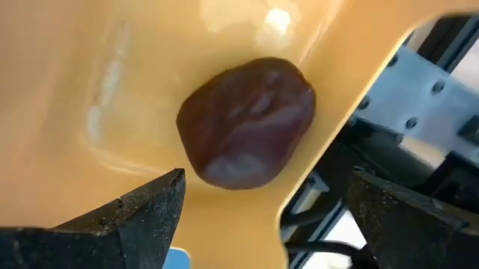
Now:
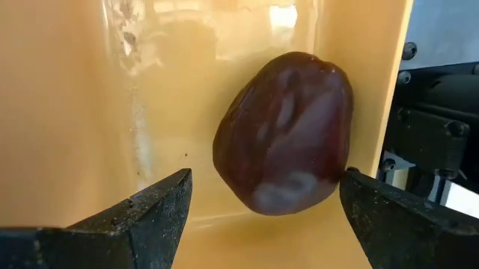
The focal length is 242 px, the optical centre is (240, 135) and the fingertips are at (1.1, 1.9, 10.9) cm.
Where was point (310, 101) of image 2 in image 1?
[283, 105]
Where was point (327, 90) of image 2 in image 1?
[299, 103]
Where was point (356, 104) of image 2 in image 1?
[314, 122]
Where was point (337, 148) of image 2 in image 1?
[287, 150]
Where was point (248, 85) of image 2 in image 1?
[237, 68]
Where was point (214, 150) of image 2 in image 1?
[182, 109]
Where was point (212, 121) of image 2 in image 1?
[191, 83]
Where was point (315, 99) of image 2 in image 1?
[288, 105]
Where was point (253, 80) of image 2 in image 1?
[244, 66]
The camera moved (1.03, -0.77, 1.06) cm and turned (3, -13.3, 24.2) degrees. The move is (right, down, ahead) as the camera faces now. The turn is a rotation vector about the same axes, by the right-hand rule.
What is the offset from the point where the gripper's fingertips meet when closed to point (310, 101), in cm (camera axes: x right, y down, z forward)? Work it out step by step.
In image 1: (283, 105)
Lens distortion: small
Without the rotation = (283, 105) rotated by (-3, 13.3, -24.2) degrees = (327, 88)
Parallax in x = 327 - 310 = 17 px
Pixels from centre = 327 - 240 = 87 px
Depth = (focal length × move right - pixels from centre × move ahead) / parallax = (242 × 1.03 - 87 × 1.06) / 17 = (249.26 - 92.22) / 17 = 157.04 / 17 = 9.2 cm
Right of the camera = (x - centre x) × depth / focal length = (310 - 240) × 9.2 / 242 = 2.7 cm
Down from the camera = (y - centre y) × depth / focal length = (101 - 135) × 9.2 / 242 = -1.3 cm
From the fingertips = (right, down, depth) - fingertips = (2.7, -1.3, 9.2) - (1.1, 1.9, 10.9) = (1.6, -3.2, -1.7) cm
Between the fingers? no
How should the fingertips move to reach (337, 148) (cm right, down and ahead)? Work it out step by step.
In image 1: (287, 150)
Lens distortion: small
Without the rotation = (287, 150) rotated by (-3, 13.3, -24.2) degrees = (353, 129)
Parallax in y = 129 - 148 = -19 px
Pixels from centre = 129 - 135 = -6 px
Depth = (focal length × move down - pixels from centre × move ahead) / parallax = (242 × (-0.77) - (-6) × 1.06) / (-19) = (-186.34 - (-6.36)) / (-19) = -179.98 / (-19) = 9.5 cm
Right of the camera = (x - centre x) × depth / focal length = (337 - 240) × 9.5 / 242 = 3.8 cm
Down from the camera = (y - centre y) × depth / focal length = (148 - 135) × 9.5 / 242 = 0.5 cm
From the fingertips = (right, down, depth) - fingertips = (3.8, 0.5, 9.5) - (1.1, 1.9, 10.9) = (2.7, -1.4, -1.4) cm
Between the fingers? maybe
